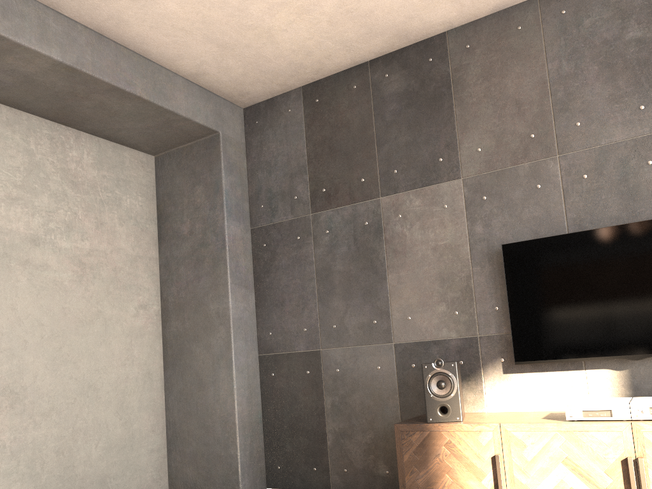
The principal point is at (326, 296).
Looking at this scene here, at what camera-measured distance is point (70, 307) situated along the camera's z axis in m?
3.91

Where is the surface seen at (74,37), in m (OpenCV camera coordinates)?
(-1.49, -1.52, 3.32)

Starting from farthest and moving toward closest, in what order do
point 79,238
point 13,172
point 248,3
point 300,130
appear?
point 300,130
point 79,238
point 13,172
point 248,3

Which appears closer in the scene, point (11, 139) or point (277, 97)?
point (11, 139)

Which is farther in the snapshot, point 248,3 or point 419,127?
point 419,127

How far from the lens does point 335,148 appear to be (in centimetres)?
415

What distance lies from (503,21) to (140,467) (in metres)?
3.99

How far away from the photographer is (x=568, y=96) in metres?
3.32

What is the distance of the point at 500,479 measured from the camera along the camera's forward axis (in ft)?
9.38

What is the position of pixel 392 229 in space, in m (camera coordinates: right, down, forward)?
(0.46, -0.46, 3.87)

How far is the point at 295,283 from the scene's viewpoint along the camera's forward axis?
4.27 metres

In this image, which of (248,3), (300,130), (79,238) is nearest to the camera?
(248,3)

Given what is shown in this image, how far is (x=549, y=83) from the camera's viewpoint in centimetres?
338

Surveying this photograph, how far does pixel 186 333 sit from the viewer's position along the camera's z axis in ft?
14.5

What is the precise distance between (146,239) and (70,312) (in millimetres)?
937

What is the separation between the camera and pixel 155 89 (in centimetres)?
383

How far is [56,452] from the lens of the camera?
3.69 metres

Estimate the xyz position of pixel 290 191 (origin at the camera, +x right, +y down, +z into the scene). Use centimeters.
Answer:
(-27, -81, 434)

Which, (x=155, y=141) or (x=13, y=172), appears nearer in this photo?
(x=13, y=172)

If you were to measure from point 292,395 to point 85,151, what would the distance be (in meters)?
2.38

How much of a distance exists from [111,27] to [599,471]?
12.0 ft

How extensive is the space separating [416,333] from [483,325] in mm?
453

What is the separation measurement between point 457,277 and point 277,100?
2.07 m
